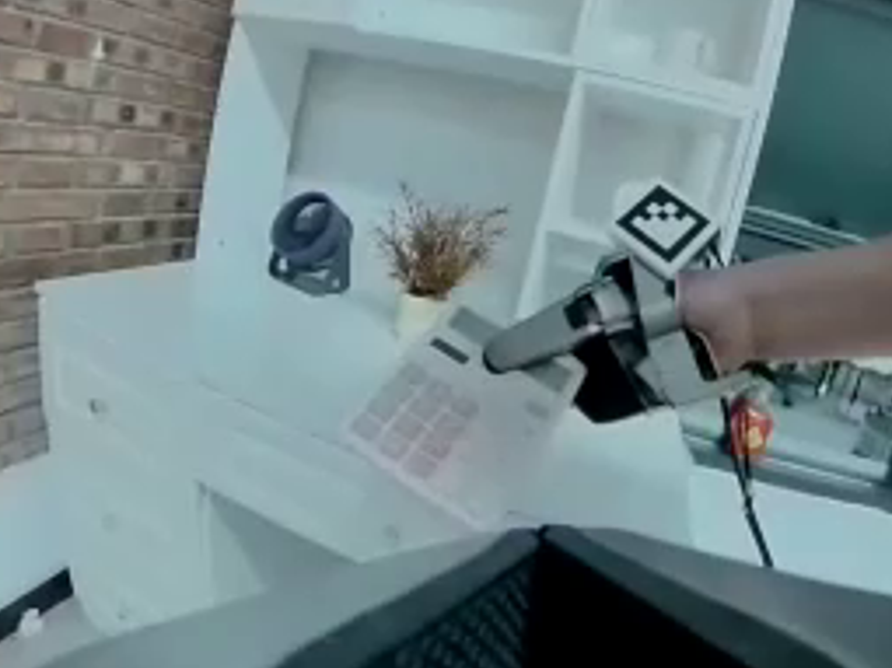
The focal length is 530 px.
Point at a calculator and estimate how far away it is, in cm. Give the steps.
Position in the image: (449, 428)
Opposite edges: (396, 361), (542, 458)
Span in pixels = √((542 - 396)² + (458 - 361)²) = 175 px
Real span ≈ 12.5 cm
Distance from the camera = focal length × real span / span in pixels = 530 × 12.5 / 175 = 37.9 cm
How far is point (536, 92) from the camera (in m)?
1.089
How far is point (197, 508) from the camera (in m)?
0.656
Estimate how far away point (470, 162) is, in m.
1.148
